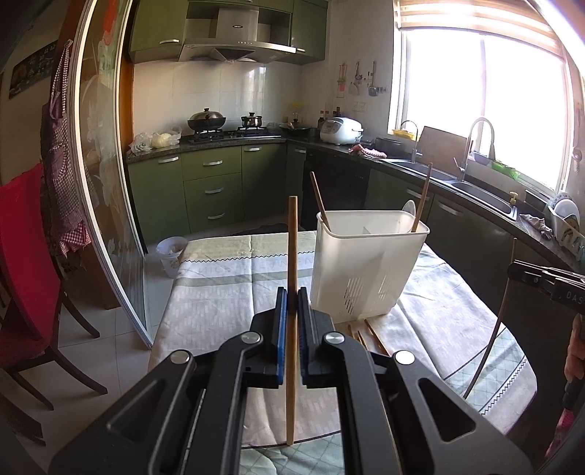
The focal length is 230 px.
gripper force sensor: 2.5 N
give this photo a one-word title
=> kitchen
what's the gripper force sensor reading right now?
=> 2.5 N
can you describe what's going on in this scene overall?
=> it's a bright room with green cabinets, dark countertops and a big window on the right. in the middle there's a pale covered surface with a white container and some long thin wooden sticks. a red chair sits off to the left and dark mechanical parts show along the bottom.
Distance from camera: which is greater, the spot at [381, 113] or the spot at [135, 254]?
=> The spot at [381, 113].
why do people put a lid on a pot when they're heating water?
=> it keeps the heat in so the water boils faster.
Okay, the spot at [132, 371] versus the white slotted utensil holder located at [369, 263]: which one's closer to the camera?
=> The white slotted utensil holder located at [369, 263].
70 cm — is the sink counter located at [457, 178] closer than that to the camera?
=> No.
